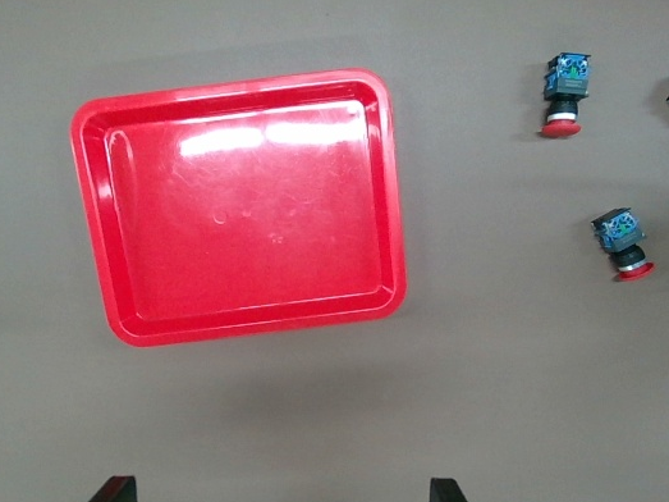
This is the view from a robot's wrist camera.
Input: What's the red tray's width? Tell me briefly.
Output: Around 332 millimeters across.
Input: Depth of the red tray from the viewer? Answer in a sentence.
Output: I'd say 551 millimeters.
